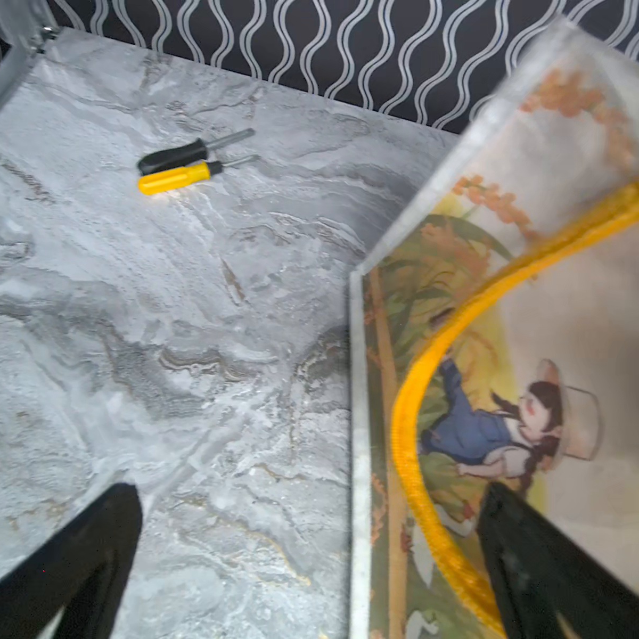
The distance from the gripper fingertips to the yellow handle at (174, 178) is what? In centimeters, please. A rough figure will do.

36 cm

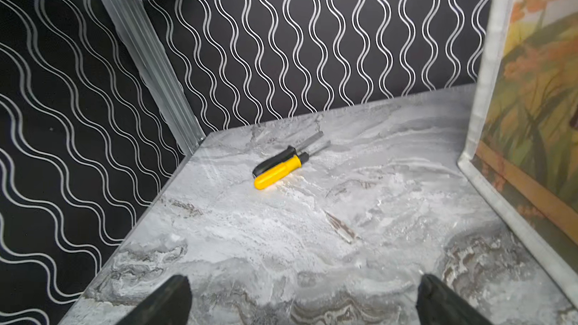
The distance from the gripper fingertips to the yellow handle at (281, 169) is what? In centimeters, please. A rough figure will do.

26 cm

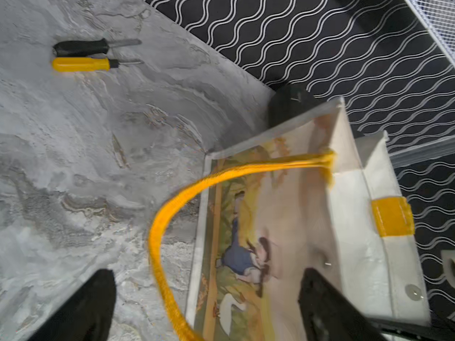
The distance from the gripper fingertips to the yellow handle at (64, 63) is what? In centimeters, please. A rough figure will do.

35 cm

